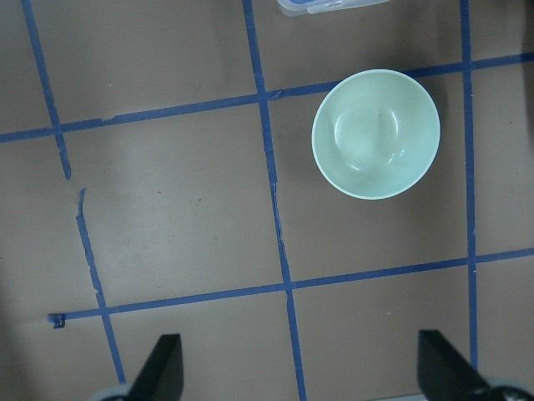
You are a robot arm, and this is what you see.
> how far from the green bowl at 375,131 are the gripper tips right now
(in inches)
13.7 inches
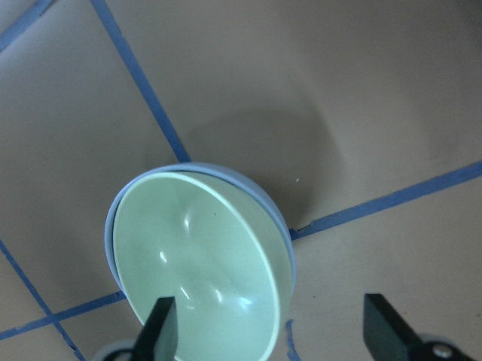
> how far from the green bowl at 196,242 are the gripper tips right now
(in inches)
5.2 inches
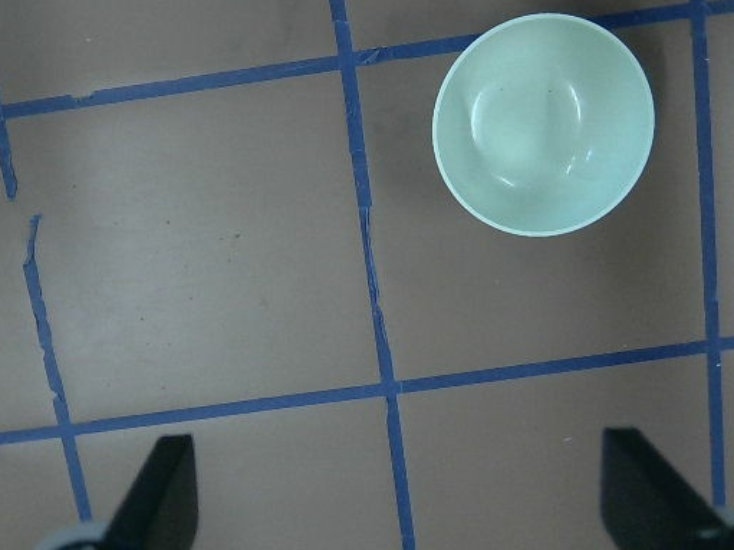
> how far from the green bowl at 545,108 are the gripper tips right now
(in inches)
13.5 inches
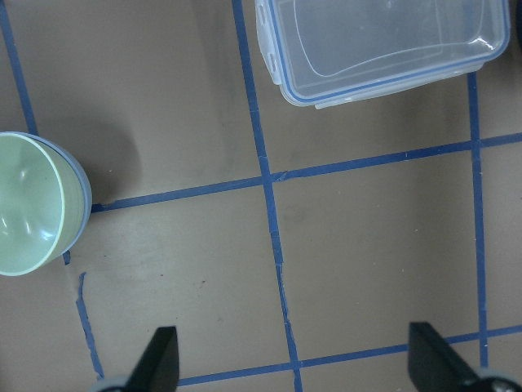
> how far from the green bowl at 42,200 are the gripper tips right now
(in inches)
14.9 inches
